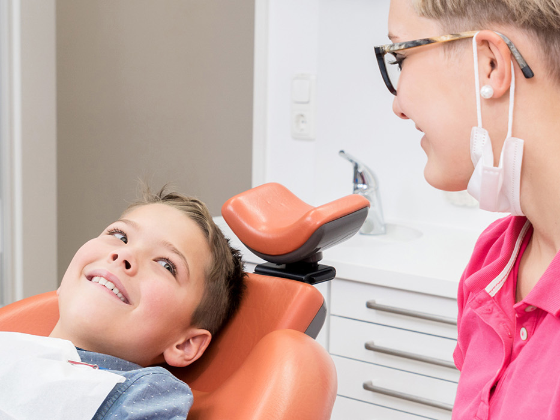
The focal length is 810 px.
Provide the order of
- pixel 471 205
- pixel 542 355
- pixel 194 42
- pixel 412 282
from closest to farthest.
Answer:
pixel 542 355 → pixel 412 282 → pixel 471 205 → pixel 194 42

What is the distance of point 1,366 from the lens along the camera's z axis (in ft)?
3.91

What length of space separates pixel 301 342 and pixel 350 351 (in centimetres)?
80

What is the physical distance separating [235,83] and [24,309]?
171 centimetres

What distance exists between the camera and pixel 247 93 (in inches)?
121

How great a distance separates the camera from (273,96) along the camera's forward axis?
2623mm

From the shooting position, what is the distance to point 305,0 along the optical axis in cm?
251

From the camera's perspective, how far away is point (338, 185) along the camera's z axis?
2565 millimetres

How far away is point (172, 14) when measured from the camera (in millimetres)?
2933

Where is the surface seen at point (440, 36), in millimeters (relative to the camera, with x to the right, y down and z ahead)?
(172, -187, 897)

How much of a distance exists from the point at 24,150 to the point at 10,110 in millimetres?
140

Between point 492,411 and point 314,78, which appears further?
point 314,78

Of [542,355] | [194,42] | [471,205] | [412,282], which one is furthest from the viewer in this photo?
[194,42]

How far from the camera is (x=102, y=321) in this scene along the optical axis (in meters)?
1.34

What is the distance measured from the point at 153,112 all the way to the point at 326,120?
763mm

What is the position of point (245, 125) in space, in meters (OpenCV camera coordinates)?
(-0.13, -0.32, 3.09)

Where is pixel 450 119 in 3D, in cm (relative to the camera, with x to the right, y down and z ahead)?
(19, -10, 91)

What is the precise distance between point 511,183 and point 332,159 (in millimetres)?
1674

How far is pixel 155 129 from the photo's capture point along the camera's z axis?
3026 mm

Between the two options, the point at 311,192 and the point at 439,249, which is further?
the point at 311,192

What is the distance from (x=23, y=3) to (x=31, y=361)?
1.72 metres

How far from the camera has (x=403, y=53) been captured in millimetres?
933

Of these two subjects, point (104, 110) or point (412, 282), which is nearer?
point (412, 282)
